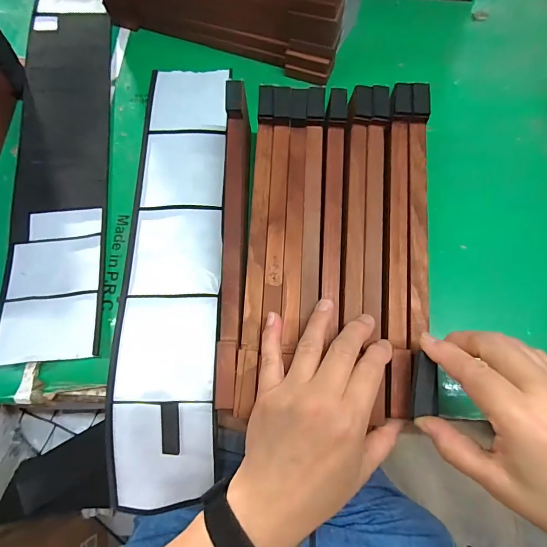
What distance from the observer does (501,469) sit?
21.4 cm

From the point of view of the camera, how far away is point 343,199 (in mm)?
332

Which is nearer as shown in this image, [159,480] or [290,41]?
[159,480]

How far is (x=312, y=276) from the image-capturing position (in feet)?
1.036

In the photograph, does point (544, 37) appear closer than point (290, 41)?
No

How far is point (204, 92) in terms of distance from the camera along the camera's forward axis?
451 millimetres

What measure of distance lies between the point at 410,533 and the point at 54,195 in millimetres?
519

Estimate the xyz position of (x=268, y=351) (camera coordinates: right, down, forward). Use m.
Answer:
(-0.004, 0.059, 0.276)

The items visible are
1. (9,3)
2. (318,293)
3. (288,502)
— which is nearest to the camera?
(288,502)

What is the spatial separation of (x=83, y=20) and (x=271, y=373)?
0.522 meters

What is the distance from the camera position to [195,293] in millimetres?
360

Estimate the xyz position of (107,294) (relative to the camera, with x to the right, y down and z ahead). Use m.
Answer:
(-0.166, 0.021, 0.364)

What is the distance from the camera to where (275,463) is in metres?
0.241

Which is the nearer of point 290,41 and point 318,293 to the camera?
point 318,293

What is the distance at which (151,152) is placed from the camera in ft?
1.361

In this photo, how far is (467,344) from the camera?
0.252 meters

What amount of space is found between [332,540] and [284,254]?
0.932 feet

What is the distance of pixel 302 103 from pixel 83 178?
0.252m

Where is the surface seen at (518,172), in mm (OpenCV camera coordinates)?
(272, -112, 405)

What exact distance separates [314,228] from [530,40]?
412 millimetres

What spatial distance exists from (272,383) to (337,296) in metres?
0.093

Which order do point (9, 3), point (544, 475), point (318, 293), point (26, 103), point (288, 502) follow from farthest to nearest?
point (9, 3) → point (26, 103) → point (318, 293) → point (288, 502) → point (544, 475)

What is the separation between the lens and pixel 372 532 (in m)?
0.371
